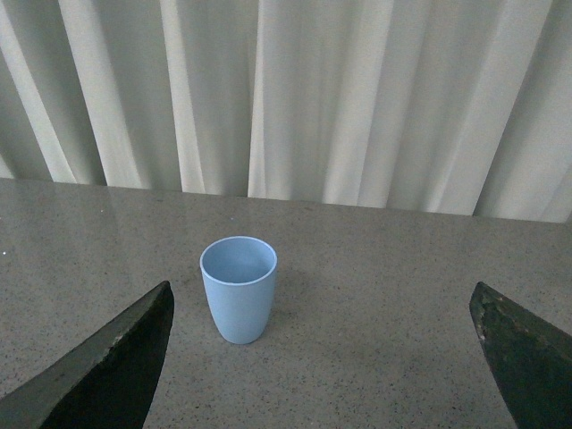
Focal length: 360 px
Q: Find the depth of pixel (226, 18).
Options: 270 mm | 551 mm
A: 551 mm
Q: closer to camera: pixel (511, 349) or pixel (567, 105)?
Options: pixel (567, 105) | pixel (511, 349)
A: pixel (511, 349)
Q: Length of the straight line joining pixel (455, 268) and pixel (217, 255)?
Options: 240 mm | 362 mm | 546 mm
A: 362 mm
